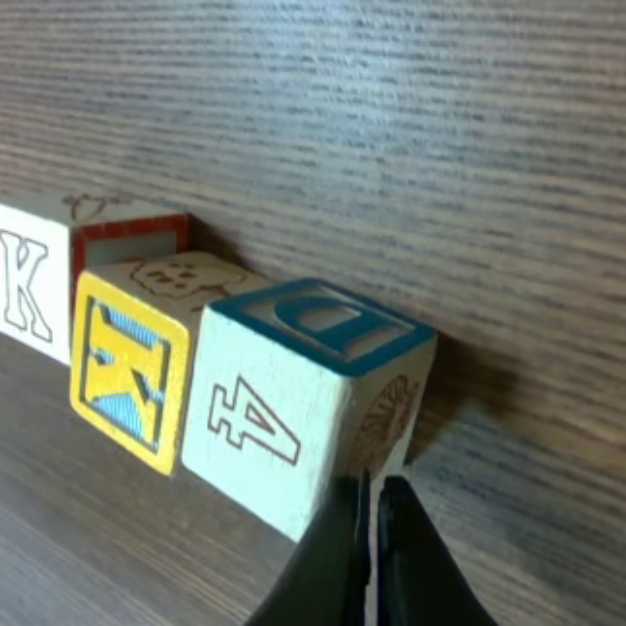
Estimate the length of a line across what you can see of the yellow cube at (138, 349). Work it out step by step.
Real span ≈ 3.7 cm
Edge pixels: (98, 427), (188, 253)
Span in pixels = √((188 − 98)² + (427 − 253)²) = 196 px
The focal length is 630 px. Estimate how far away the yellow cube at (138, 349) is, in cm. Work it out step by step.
Depth = focal length × real span ÷ span in pixels = 630 × 3.7 ÷ 196 = 11.9 cm
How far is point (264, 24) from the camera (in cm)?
12.0
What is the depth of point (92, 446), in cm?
17.3
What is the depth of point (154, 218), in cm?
13.0
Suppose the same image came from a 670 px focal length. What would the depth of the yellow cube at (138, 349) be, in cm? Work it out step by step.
Depth = focal length × real span ÷ span in pixels = 670 × 3.7 ÷ 196 = 12.6 cm
